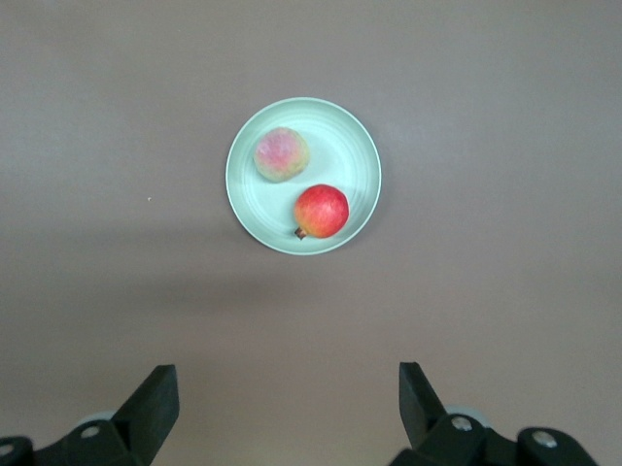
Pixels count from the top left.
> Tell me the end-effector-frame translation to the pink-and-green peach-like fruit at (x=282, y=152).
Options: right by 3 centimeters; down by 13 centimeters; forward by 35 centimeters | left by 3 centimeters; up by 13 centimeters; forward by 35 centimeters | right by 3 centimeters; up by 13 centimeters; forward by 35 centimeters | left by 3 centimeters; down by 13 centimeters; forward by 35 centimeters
left by 3 centimeters; up by 13 centimeters; forward by 35 centimeters
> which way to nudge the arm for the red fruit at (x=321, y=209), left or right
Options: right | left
right
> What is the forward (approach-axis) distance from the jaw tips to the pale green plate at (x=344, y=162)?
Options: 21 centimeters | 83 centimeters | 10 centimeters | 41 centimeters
41 centimeters
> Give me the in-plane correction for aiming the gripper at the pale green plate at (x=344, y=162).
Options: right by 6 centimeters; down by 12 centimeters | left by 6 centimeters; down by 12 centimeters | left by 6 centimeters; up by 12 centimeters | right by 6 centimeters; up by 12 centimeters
right by 6 centimeters; up by 12 centimeters
